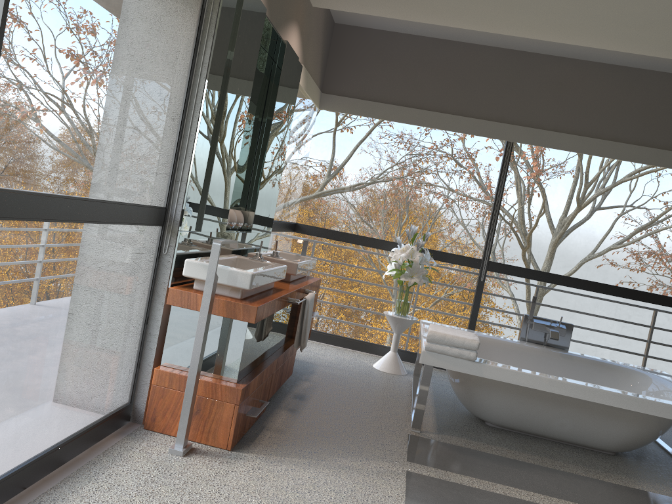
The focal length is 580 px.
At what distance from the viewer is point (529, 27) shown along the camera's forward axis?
4139mm

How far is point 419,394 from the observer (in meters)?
3.56

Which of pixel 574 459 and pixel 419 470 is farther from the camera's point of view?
pixel 574 459

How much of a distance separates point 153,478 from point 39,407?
2.97 meters

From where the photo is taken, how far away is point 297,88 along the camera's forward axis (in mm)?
4537

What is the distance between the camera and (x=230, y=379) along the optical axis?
2838 mm

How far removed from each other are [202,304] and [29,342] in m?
3.39

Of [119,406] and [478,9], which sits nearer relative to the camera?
[478,9]

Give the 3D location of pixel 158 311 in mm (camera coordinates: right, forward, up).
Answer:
(-874, 2866, -321)

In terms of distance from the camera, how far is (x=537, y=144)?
5234mm

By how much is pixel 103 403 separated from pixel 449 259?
326 cm

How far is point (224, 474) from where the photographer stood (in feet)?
8.33

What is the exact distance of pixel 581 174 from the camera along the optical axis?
648 inches

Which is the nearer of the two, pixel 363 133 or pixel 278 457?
pixel 278 457

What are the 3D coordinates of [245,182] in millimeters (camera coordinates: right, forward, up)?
(-621, 4002, 441)

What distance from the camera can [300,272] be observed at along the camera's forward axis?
3993 mm

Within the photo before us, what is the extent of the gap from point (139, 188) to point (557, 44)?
12.8 ft

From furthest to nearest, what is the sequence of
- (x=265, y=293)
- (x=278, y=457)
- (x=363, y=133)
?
(x=363, y=133) > (x=265, y=293) > (x=278, y=457)

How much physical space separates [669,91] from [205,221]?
169 inches

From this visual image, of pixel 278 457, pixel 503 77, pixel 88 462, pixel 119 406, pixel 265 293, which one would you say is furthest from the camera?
pixel 503 77

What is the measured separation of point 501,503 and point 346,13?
4132mm

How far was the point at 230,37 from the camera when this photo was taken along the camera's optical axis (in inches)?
118

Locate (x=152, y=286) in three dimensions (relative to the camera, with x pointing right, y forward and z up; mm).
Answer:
(-897, 2847, -197)
